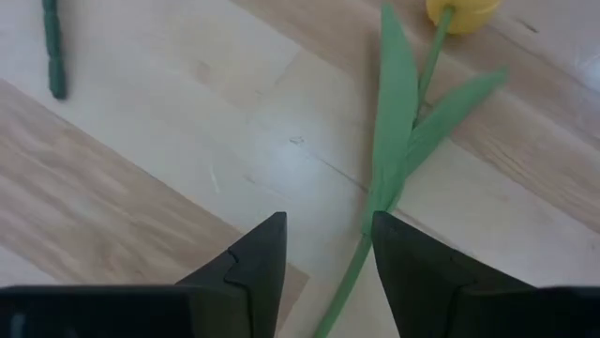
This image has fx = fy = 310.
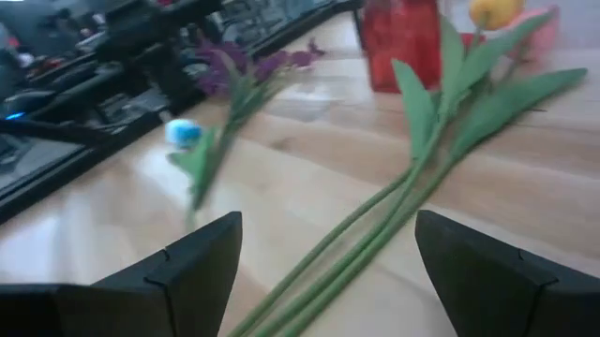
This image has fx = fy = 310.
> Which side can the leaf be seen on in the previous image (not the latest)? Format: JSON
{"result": "right"}
